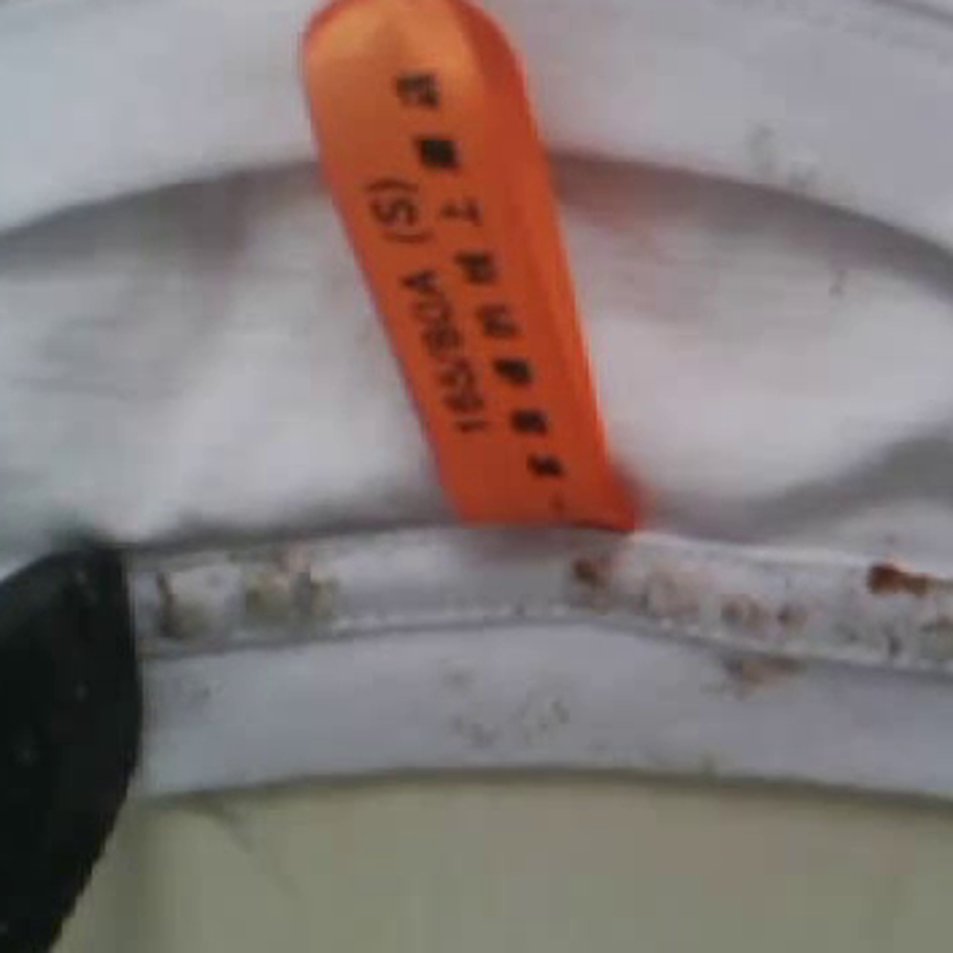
> left shift needed to align gripper with the small orange tag @ (425, 128)? Write 1 for yes and 0 for no.
1
> Quick one: in the hand's frame, is the small orange tag @ (425, 128) up or down from the tool line, and how far?
Up by 5.2 cm.
